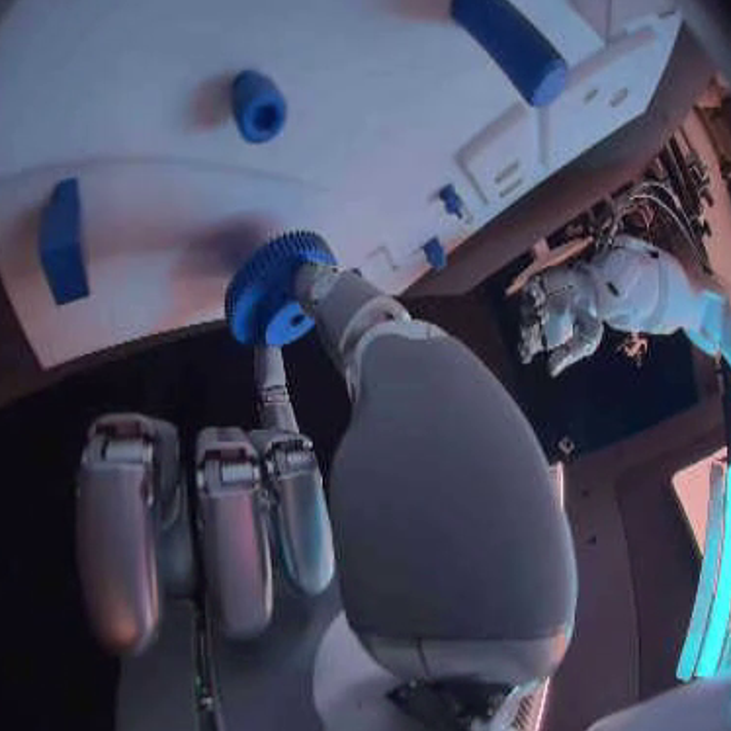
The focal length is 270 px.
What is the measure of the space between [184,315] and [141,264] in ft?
0.192

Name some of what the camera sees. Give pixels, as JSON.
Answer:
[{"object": "blue gear", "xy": [278, 286]}]

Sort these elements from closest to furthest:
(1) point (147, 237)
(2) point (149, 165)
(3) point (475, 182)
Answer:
(2) point (149, 165) → (1) point (147, 237) → (3) point (475, 182)

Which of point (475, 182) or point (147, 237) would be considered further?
point (475, 182)

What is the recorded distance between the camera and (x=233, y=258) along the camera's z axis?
0.133m

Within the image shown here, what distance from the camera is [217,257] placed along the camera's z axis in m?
0.123

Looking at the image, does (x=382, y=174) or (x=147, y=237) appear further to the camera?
(x=382, y=174)

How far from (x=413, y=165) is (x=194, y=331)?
0.565 feet

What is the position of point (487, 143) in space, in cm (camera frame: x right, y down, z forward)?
(7.8, -11.2, 13.8)

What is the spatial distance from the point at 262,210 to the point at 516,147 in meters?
0.176

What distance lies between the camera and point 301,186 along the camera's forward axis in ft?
0.385

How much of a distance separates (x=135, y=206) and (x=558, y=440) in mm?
3084

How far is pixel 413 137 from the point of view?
0.120 m

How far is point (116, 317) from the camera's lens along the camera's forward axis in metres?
0.101

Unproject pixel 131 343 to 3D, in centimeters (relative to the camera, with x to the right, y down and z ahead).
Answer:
(-14.5, -1.6, 12.6)

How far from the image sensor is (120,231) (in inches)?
2.71

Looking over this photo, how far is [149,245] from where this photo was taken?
3.39 inches

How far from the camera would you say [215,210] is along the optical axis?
9.8 centimetres
